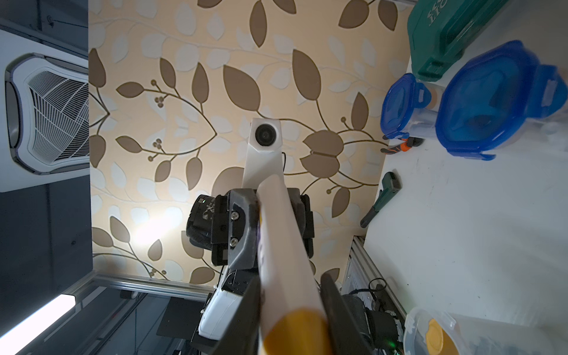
Between the gold cap at pixel (295, 332) and the spot at pixel (185, 259), which is at greater depth?
the spot at pixel (185, 259)
distance camera the lidded jar at pixel (491, 101)
6.2 in
Given 10 in, is the spot at pixel (313, 152) nearer the camera than that? Return a boolean.
false
